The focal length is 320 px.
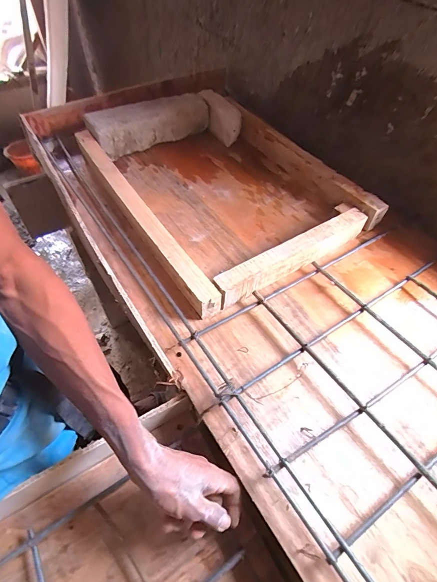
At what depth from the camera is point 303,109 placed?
841 mm

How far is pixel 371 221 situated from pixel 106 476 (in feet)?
2.133

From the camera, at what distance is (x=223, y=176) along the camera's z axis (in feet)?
2.544

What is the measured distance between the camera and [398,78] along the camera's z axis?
0.627m

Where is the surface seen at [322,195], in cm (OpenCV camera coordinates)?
(23.3, -21.5, 72.5)

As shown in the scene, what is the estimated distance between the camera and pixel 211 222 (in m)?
0.670

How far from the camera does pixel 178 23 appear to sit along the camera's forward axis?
3.963ft

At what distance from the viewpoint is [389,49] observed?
2.035 feet

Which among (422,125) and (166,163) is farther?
(166,163)

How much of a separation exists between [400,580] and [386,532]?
0.137 feet

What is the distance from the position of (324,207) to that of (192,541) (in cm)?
64.8

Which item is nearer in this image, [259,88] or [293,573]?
[293,573]

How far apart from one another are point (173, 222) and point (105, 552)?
1.771 ft

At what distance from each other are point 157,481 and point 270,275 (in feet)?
1.128

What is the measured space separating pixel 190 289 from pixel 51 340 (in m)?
0.220

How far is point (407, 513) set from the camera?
0.379m

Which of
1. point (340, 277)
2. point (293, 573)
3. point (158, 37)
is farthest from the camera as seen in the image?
point (158, 37)

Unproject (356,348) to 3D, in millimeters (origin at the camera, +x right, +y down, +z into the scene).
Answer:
(217, 90, 508)

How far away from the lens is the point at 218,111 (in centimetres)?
83.0

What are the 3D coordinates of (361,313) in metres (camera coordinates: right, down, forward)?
(0.236, 0.037, 0.531)

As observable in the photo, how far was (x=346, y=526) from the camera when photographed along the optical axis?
37.1 centimetres

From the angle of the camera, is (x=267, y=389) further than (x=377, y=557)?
Yes

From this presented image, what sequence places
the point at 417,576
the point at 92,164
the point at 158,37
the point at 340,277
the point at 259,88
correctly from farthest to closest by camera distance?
the point at 158,37 → the point at 259,88 → the point at 92,164 → the point at 340,277 → the point at 417,576
